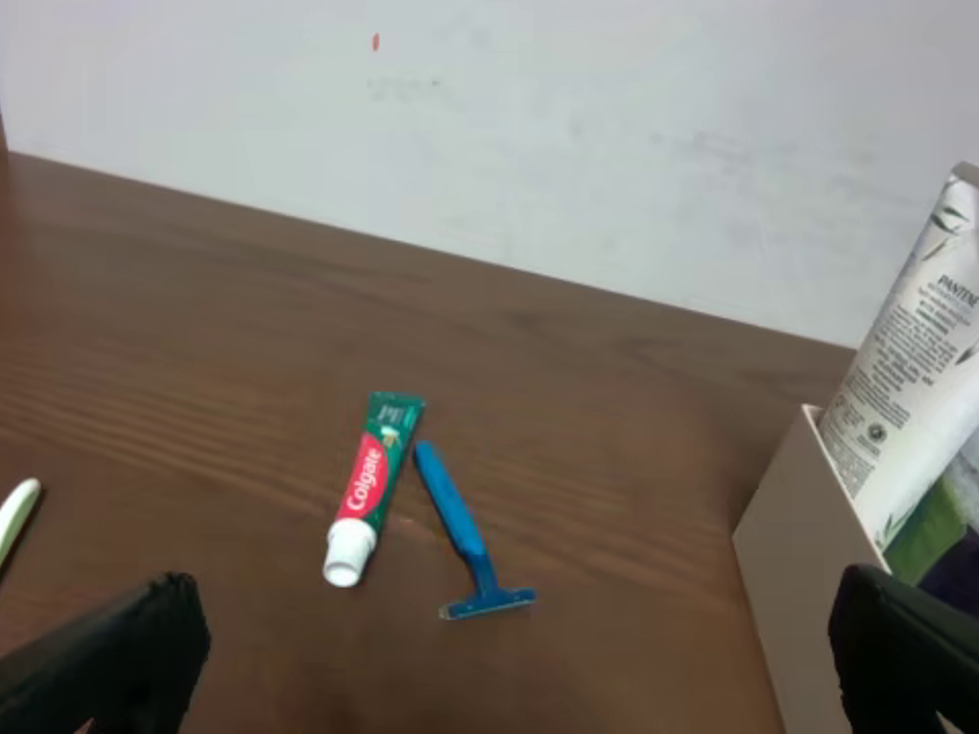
Measured against the claw, the green toothbrush lies left.
The separation between the fingertips and the toothpaste tube at (396, 408) measures 299 mm.
In the pointing direction, the distance still to close between the jaws and the green toothbrush is 155 mm.
Straight-line range from the fingertips to the blue razor: 209 mm.
